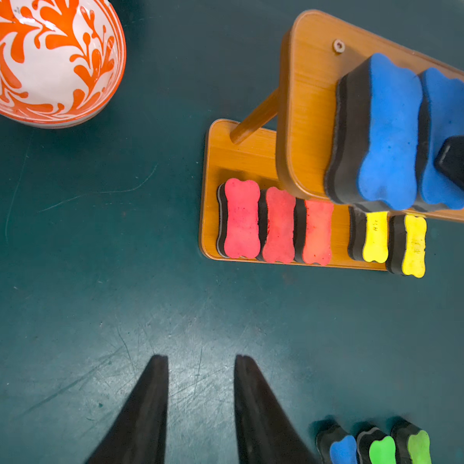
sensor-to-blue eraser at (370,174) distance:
119 millimeters
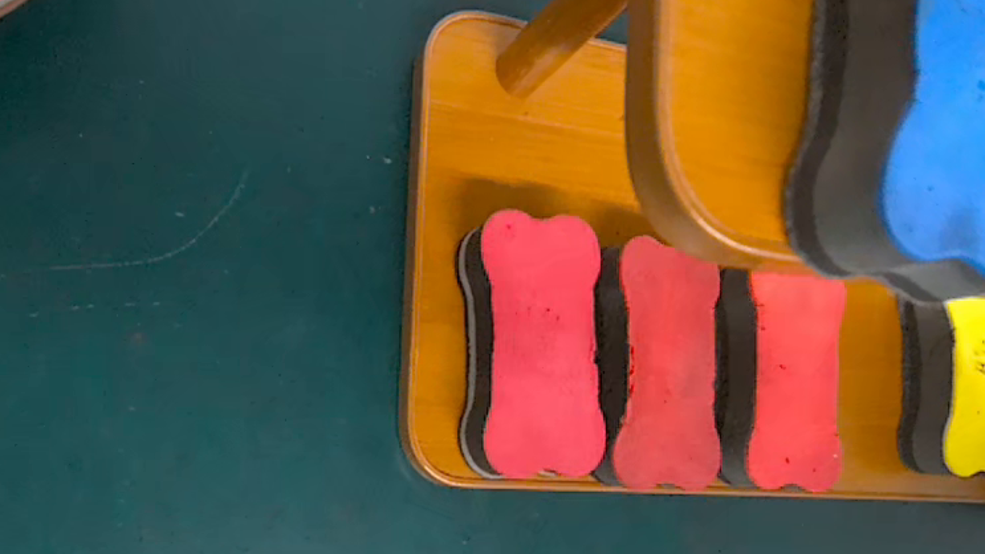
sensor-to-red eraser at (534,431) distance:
247 millimeters
